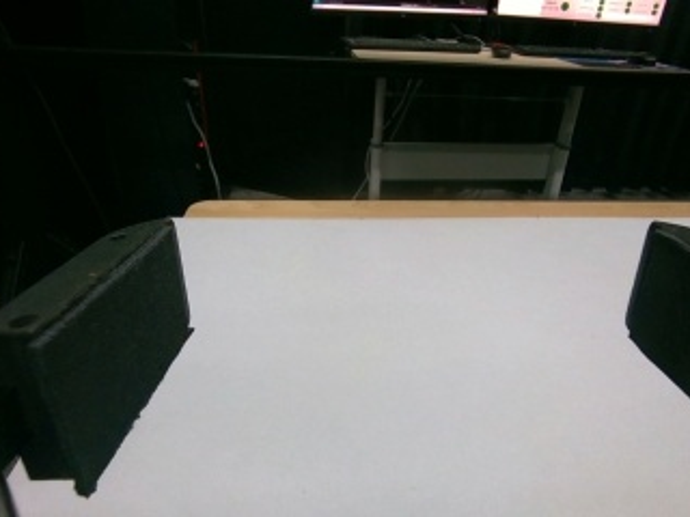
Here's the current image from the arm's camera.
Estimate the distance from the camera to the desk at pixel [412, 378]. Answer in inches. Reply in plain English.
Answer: Depth: 11.7 in.
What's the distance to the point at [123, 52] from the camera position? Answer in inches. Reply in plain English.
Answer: Roughly 38.0 in.
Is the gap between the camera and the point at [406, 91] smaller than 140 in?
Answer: yes
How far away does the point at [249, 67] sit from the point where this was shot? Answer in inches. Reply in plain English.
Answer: Its depth is about 38.3 in.
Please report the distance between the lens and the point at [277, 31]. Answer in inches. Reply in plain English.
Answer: About 73.3 in from the camera.
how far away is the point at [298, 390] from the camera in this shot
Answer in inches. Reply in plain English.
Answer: I'd estimate 11.2 in.
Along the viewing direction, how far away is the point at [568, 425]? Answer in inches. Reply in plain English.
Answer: Maybe 10.2 in.
